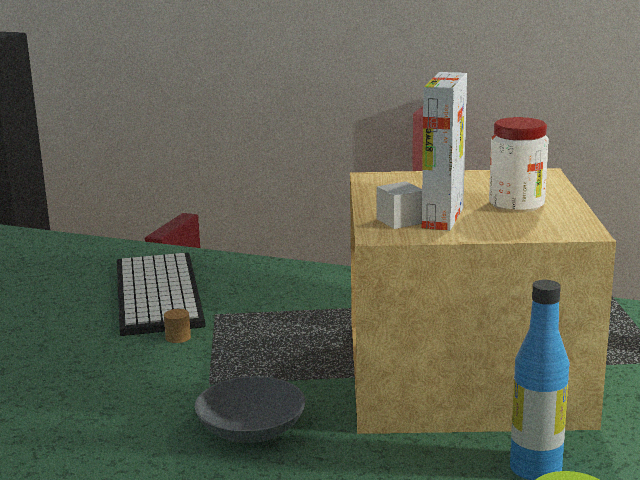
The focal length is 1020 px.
How much is the width of the jar near (x=518, y=164)? -> 0.07 meters
need width of the cylinder near (x=177, y=325) -> 0.04 meters
Okay, and how long is the jar near (x=518, y=164)? -> 0.12 meters
I'd like to know the distance between the cylinder near (x=177, y=325) and the jar near (x=518, y=164). -> 0.57 meters
what is distance of the box near (x=443, y=150) to the camera -> 1.20 meters
